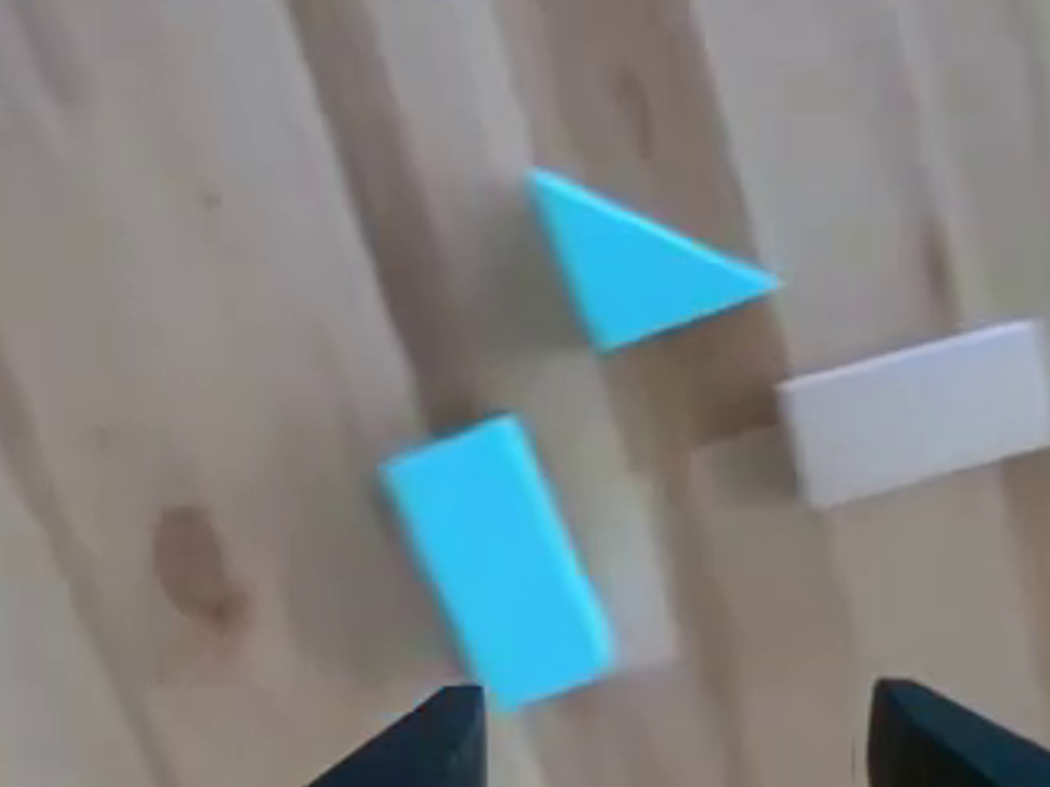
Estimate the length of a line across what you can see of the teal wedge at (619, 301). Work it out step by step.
Real size: about 2.8 cm
Edge pixels: (599, 345), (656, 221)
Size in the image = sqrt((656 - 599)^2 + (345 - 221)^2) = 136 px
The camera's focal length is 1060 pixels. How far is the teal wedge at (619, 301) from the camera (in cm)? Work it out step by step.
Distance = focal length * real size / size in the image = 1060 * 2.8 / 136 = 21.8 cm
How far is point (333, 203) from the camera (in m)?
0.240
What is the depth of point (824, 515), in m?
0.263
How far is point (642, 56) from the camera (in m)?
0.237
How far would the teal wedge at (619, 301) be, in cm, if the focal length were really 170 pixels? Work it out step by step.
Distance = focal length * real size / size in the image = 170 * 2.8 / 136 = 3.5 cm
